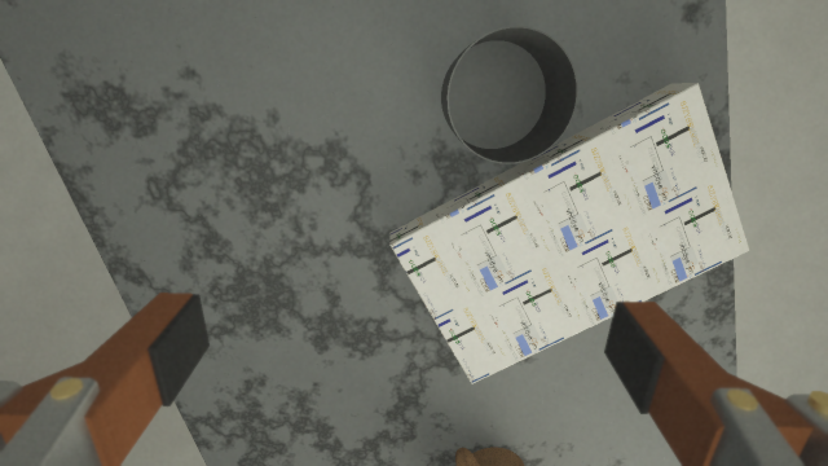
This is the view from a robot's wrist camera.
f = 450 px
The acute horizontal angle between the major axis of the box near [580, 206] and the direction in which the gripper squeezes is 29 degrees.
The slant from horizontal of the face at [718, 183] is 0 degrees.
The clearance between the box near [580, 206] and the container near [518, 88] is 1.5 centimeters.
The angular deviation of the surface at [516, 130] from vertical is 89 degrees.
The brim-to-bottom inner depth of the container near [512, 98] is 5.4 centimeters.
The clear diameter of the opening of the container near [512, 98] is 8.3 centimeters.
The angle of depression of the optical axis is 72 degrees.
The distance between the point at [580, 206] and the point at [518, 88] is 10.1 centimeters.
